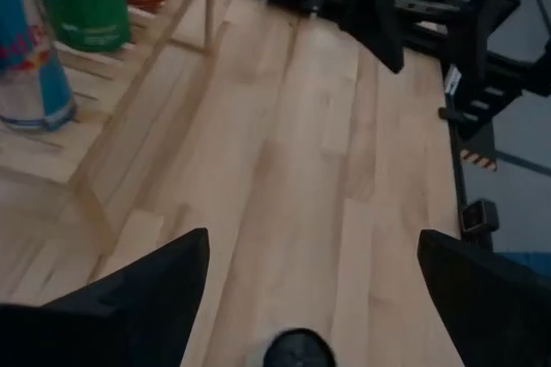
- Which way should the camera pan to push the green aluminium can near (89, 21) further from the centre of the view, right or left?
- right
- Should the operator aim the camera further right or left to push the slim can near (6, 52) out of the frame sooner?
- right
